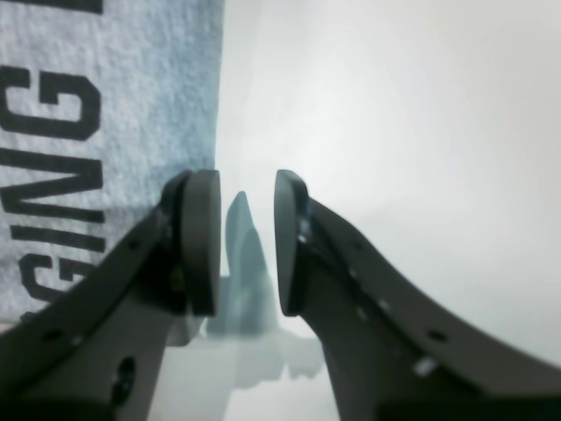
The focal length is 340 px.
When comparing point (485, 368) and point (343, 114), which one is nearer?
point (485, 368)

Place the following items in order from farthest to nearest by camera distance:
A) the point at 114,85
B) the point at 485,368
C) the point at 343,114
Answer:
the point at 343,114 → the point at 114,85 → the point at 485,368

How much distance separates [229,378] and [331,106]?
0.435 ft

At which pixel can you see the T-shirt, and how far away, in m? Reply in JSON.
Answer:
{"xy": [22, 114], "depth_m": 0.093}

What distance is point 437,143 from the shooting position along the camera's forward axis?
0.149 metres

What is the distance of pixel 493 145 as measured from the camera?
0.497ft

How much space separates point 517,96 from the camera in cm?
14.9

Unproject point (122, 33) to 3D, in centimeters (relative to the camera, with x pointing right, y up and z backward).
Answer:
(-4.3, 4.8, -9.2)

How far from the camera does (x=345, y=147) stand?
14.6 cm

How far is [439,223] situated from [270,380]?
0.107 metres

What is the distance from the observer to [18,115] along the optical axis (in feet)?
0.304

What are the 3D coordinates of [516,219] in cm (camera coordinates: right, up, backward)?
(10.6, -0.4, -15.8)

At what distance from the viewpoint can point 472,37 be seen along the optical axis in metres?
0.143

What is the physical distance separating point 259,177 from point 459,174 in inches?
3.43

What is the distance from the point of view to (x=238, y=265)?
15.2 cm

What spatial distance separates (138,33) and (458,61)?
0.124 metres

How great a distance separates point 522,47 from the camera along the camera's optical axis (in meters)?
0.146

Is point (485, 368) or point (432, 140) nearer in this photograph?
point (485, 368)
